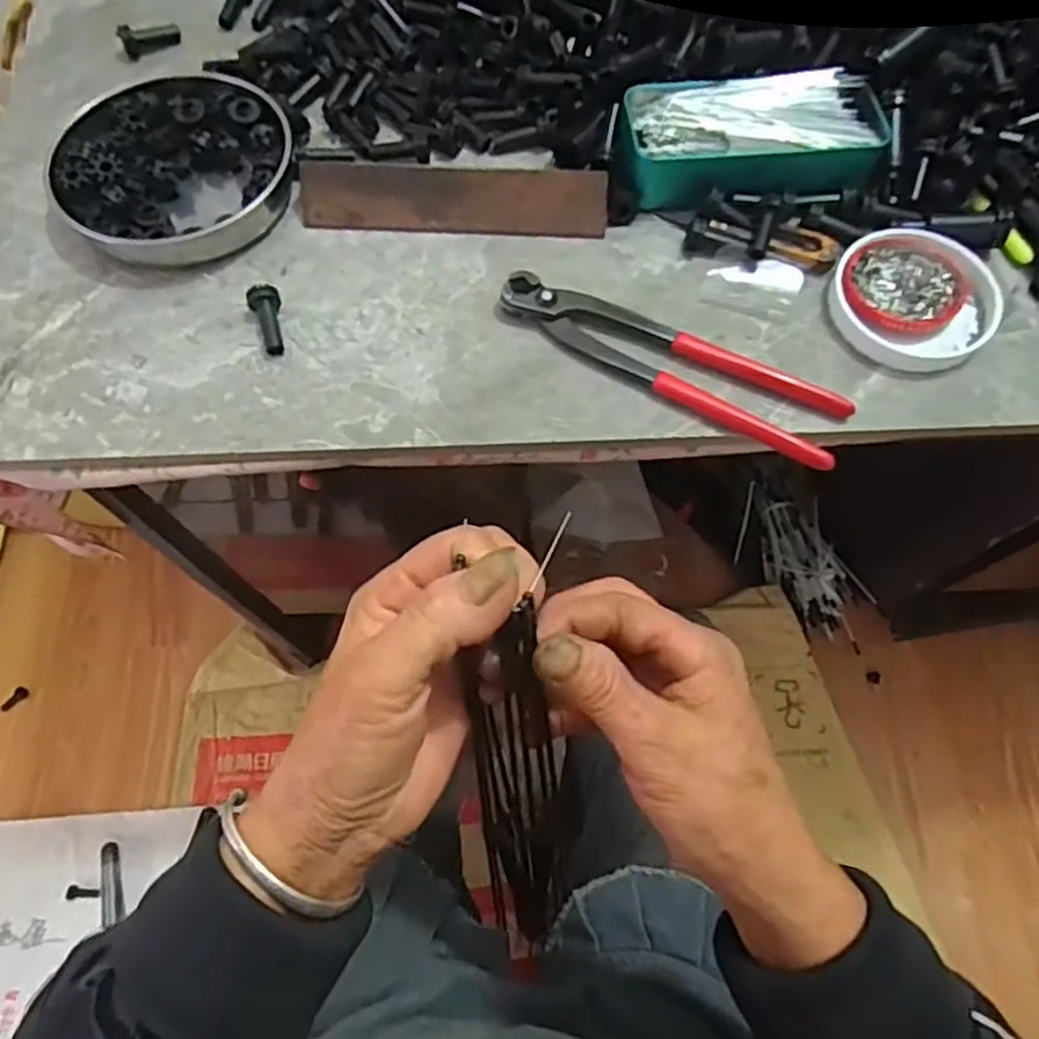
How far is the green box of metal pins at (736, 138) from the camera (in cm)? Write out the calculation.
Endpoints: (614, 152), (888, 126)
Actual span: about 16.7 cm
Apparent span = sqrt((888 - 614)^2 + (152 - 126)^2) = 275 px
Focal length: about 720 px
Distance from the camera = focal length * actual span / apparent span = 720 * 16.7 / 275 = 43.7 cm
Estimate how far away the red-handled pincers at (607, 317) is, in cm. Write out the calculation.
Endpoints: (503, 283), (841, 420)
Actual span: about 19.7 cm
Apparent span = sqrt((841 - 503)^2 + (420 - 283)^2) = 365 px
Distance from the camera = focal length * actual span / apparent span = 720 * 19.7 / 365 = 38.9 cm
